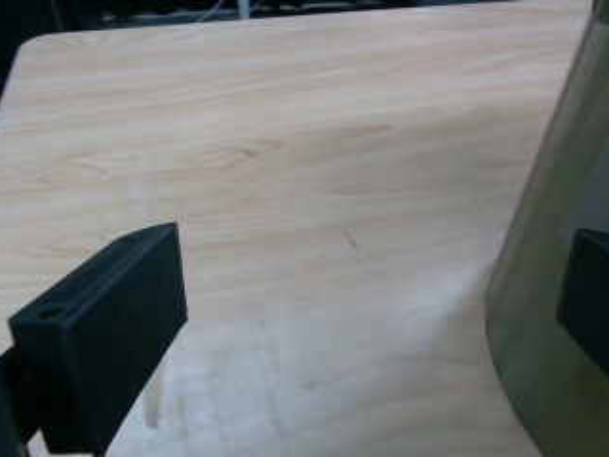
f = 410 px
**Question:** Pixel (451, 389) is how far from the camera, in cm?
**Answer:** Around 14.9cm

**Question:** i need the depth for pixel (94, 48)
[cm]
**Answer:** Around 33.7cm

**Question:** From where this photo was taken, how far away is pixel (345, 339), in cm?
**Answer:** Around 16.3cm

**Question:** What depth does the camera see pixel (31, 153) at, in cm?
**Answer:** Around 24.3cm

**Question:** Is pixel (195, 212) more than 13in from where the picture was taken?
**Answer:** No

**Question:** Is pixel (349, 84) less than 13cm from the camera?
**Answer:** No

